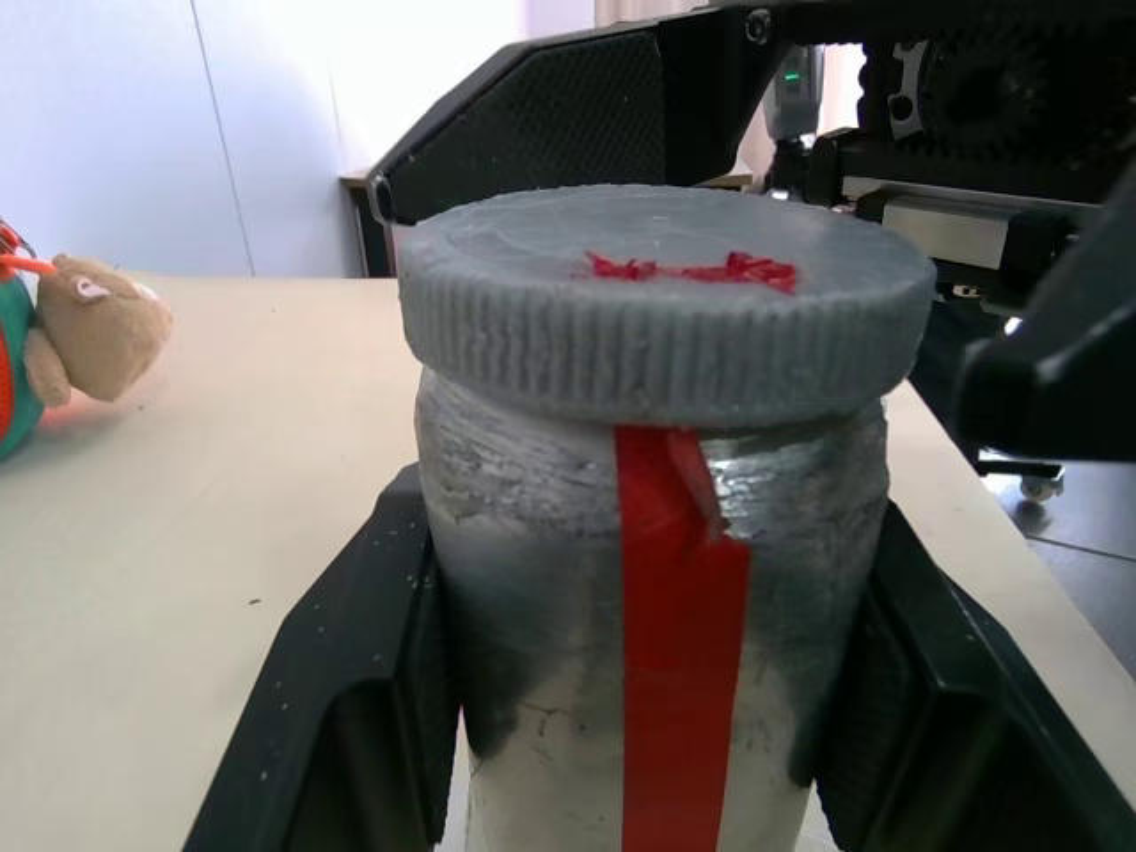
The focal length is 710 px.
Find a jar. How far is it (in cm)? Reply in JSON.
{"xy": [657, 588], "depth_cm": 5.7}
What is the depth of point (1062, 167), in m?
0.10
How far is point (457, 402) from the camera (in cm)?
6.0
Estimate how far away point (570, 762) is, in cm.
6.6
